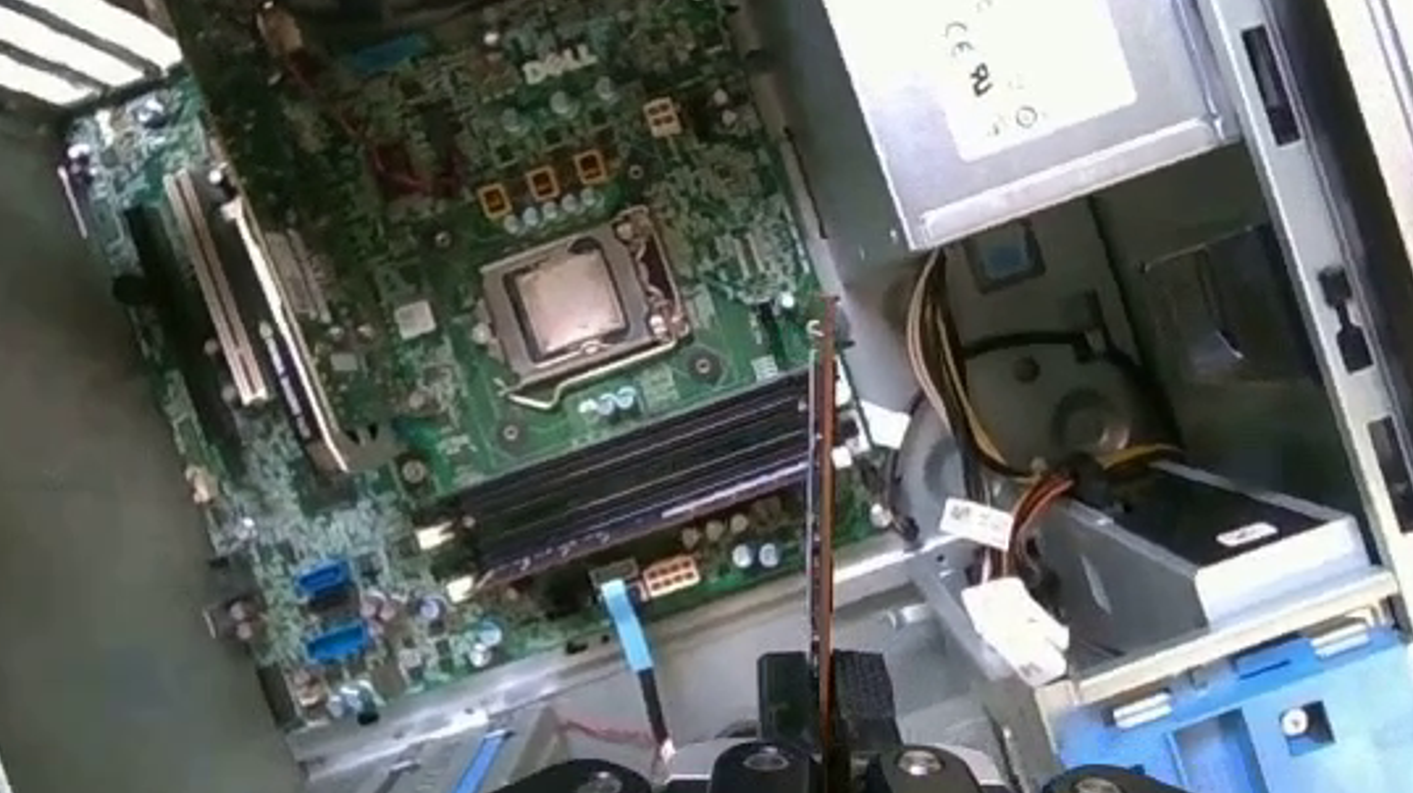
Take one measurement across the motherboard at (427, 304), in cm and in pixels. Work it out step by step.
Physical size ≈ 24.4 cm
Edges: (159, 391), (789, 187)
Size in the image = √((789 - 159)² + (391 - 187)²) = 662 px
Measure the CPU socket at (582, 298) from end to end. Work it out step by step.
Physical size ≈ 6.7 cm
Edges: (494, 329), (668, 269)
Size in the image = √((668 - 494)² + (329 - 269)²) = 184 px
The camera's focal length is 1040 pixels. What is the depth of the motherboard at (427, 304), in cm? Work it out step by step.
Depth = focal length · physical size / size in the image = 1040 · 24.4 / 662 = 38.3 cm
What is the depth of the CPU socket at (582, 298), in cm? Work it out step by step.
Depth = focal length · physical size / size in the image = 1040 · 6.7 / 184 = 37.9 cm
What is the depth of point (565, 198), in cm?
37.2
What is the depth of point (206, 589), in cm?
37.2
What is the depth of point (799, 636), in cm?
40.5
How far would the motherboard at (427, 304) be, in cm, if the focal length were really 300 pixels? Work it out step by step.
Depth = focal length · physical size / size in the image = 300 · 24.4 / 662 = 11.1 cm
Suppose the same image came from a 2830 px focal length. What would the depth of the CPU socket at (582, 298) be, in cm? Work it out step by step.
Depth = focal length · physical size / size in the image = 2830 · 6.7 / 184 = 103.0 cm
